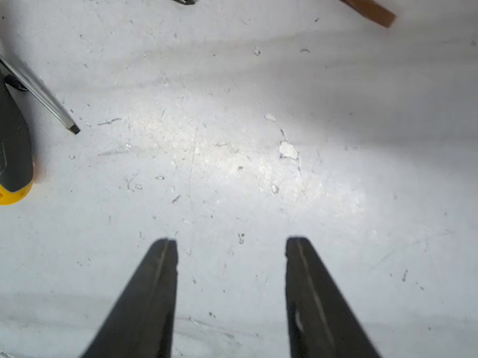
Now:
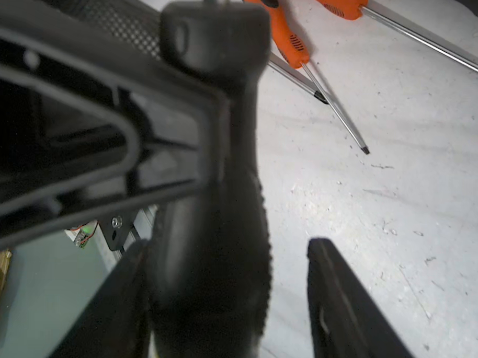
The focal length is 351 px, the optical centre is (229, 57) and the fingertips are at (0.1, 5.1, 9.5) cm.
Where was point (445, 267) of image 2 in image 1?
[190, 201]
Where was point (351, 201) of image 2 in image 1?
[90, 173]
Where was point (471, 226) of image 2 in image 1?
[201, 151]
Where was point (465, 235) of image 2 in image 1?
[198, 162]
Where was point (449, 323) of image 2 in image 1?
[205, 250]
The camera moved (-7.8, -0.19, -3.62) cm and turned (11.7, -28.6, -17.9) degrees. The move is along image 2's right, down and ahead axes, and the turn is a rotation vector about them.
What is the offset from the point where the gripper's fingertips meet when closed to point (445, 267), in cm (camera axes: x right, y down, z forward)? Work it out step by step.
In image 1: (190, 201)
Lens distortion: small
Corrected for the turn = (190, 201) rotated by (-11.7, 28.6, 17.9) degrees = (312, 309)
Parallax in x = 312 - 445 = -133 px
Pixels from centre = 312 - 229 = 83 px
Depth = (focal length × move right - pixels from centre × move ahead) / parallax = (351 × (-7.8) - 83 × (-3.62)) / (-133) = (-2737.8 - (-300.46)) / (-133) = -2437.34 / (-133) = 18.3 cm
Right of the camera ≈ 11.3 cm
Down from the camera ≈ 10.2 cm
Offset = (right, down, depth) - fingertips = (11.3, 10.2, 18.3) - (0.1, 5.1, 9.5) = (11.2, 5.1, 8.8) cm
Would closing now pinch that exact spot? no
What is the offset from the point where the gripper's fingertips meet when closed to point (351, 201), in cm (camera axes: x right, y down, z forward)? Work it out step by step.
In image 1: (90, 173)
Lens distortion: small
Corrected for the turn = (90, 173) rotated by (-11.7, 28.6, 17.9) degrees = (227, 222)
Parallax in x = 227 - 351 = -124 px
Pixels from centre = 227 - 229 = -2 px
Depth = (focal length × move right - pixels from centre × move ahead) / parallax = (351 × (-7.8) - (-2) × (-3.62)) / (-124) = (-2737.8 - 7.24) / (-124) = -2745.04 / (-124) = 22.1 cm
Right of the camera ≈ 7.7 cm
Down from the camera ≈ 8.5 cm
Offset = (right, down, depth) - fingertips = (7.7, 8.5, 22.1) - (0.1, 5.1, 9.5) = (7.6, 3.4, 12.6) cm
Would closing now pinch that exact spot? no
